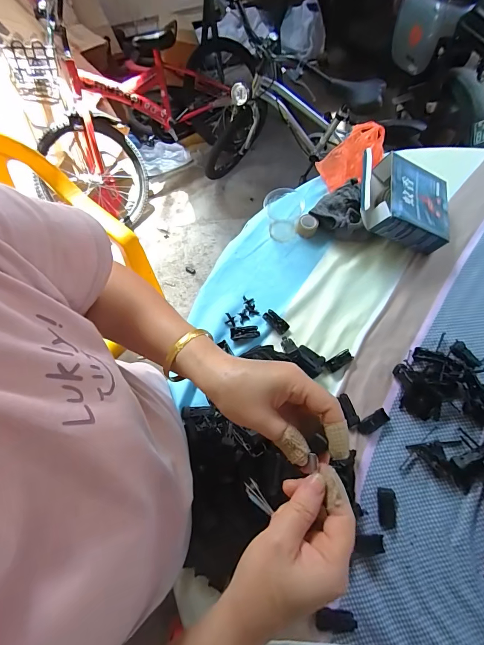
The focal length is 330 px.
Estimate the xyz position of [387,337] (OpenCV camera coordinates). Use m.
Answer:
(0.246, 0.026, 0.553)

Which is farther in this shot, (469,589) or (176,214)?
(176,214)

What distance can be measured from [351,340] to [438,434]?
186 mm

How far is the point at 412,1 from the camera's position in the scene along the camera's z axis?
1.606 m

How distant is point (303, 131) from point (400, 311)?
131.9cm

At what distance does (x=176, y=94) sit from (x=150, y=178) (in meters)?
0.659

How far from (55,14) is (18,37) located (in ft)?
0.637

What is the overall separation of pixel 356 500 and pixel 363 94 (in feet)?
4.666

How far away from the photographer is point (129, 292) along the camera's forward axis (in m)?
0.329

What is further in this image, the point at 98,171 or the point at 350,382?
the point at 98,171

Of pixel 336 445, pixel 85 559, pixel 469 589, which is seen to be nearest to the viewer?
pixel 85 559

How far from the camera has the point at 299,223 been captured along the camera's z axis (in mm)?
627

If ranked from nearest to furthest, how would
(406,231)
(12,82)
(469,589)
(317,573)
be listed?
(317,573) < (469,589) < (406,231) < (12,82)

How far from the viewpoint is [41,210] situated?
24.6 centimetres

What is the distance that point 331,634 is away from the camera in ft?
1.318

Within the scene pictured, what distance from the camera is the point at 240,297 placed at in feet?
1.899

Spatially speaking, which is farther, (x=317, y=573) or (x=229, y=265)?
(x=229, y=265)

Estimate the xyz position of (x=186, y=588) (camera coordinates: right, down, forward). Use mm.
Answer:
(-71, 343, 422)

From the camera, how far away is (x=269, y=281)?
0.596 m

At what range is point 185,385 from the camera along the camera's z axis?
1.703 ft

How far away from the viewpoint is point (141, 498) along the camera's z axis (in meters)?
0.220

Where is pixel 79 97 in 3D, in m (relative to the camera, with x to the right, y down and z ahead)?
(-0.708, -0.981, 1.424)

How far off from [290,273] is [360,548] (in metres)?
0.432
